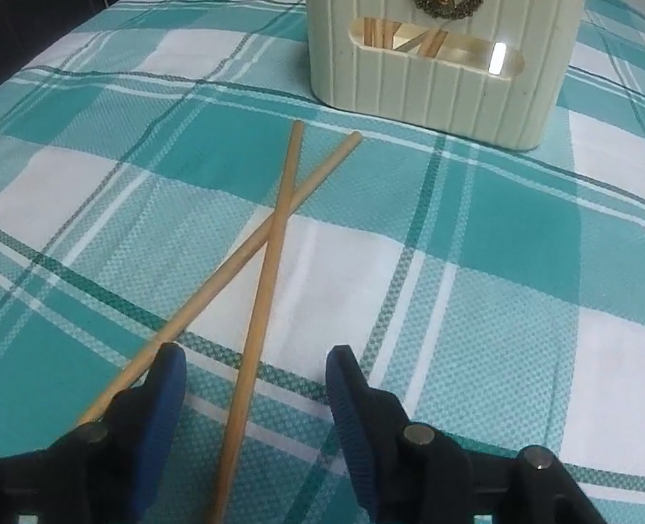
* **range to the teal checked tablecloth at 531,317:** 0.17 m.
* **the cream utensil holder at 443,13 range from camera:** 0.18 m.
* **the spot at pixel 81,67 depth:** 0.31 m.
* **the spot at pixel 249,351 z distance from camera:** 0.15 m.
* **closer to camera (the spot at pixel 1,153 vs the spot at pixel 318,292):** The spot at pixel 318,292.
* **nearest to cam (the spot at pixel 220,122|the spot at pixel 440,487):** The spot at pixel 440,487.
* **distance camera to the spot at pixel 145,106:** 0.26 m.
